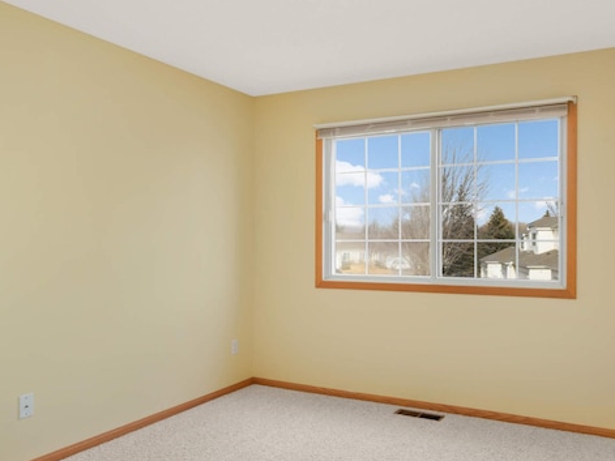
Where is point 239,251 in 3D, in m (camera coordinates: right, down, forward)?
(-0.55, 0.17, 4.54)

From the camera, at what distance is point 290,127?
4.53m

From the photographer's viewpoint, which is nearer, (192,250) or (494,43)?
(494,43)

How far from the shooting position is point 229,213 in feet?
14.5

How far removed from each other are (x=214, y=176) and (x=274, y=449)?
2.08 metres

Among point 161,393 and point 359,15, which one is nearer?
point 359,15

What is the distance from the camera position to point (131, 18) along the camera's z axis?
10.1ft

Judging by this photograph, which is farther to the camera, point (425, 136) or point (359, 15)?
point (425, 136)

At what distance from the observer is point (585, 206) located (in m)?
3.37

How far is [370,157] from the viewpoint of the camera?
14.1ft

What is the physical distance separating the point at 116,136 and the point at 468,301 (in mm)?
2544

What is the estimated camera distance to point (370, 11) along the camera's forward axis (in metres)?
2.89

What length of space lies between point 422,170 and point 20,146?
102 inches

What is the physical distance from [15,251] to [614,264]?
3.41 metres

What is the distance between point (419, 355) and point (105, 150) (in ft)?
8.24

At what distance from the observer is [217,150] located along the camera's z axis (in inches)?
170

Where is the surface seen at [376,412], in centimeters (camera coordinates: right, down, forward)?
(49, 128, 382)

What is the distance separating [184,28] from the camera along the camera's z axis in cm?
320

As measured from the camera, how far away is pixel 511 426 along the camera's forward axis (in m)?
3.48

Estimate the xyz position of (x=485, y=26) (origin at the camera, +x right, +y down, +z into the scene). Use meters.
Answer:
(1.00, -1.15, 3.05)

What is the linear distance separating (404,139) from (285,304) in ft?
5.39
